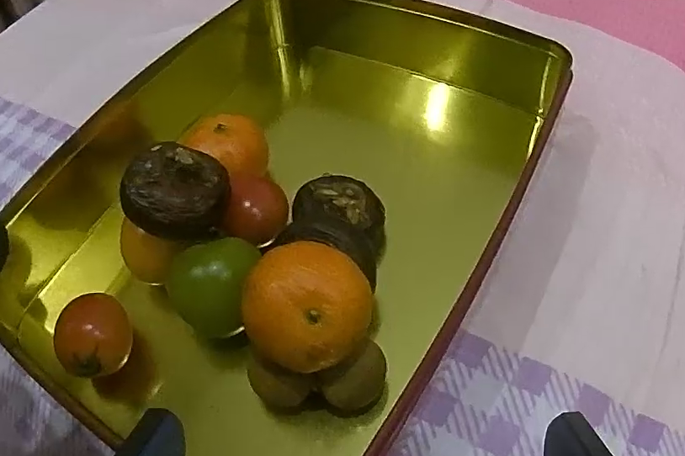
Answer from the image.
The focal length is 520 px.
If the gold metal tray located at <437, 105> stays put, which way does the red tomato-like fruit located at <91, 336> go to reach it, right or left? right
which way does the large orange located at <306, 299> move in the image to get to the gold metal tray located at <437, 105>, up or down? up
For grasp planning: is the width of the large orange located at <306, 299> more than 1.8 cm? yes
